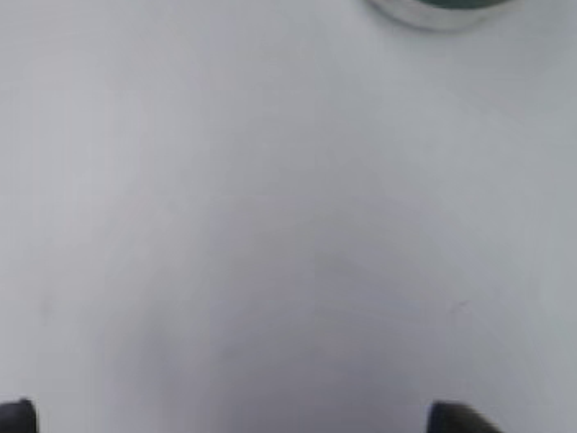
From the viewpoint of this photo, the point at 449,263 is 0.244 m away.
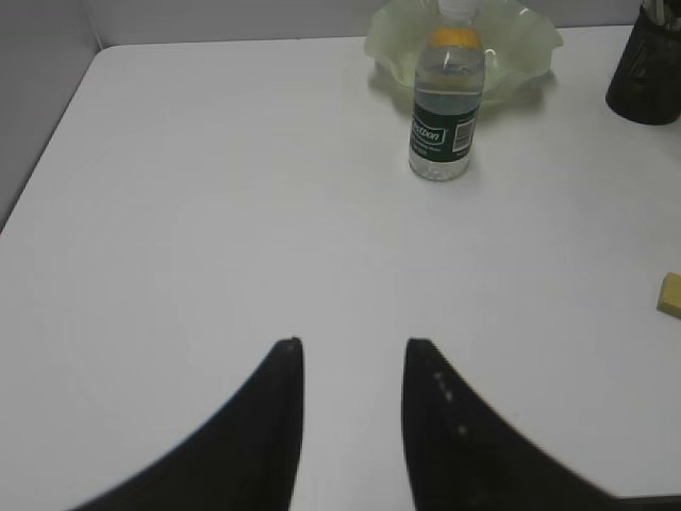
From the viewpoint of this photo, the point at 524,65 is 0.604 m away.
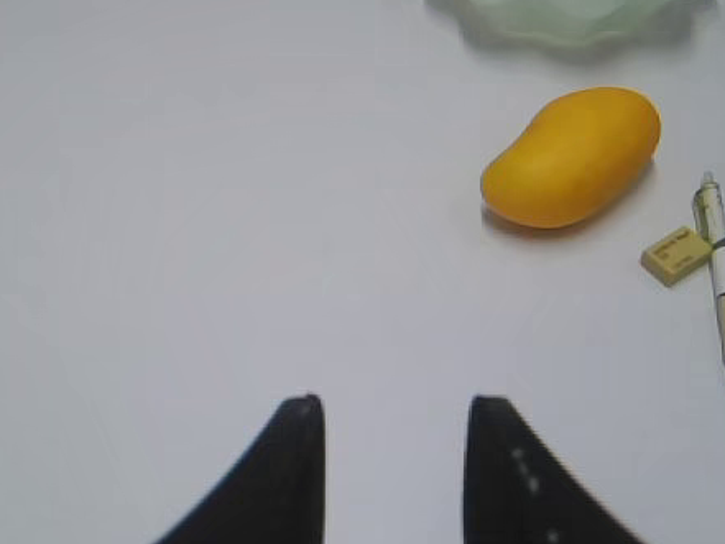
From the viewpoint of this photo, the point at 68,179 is 0.497 m away.
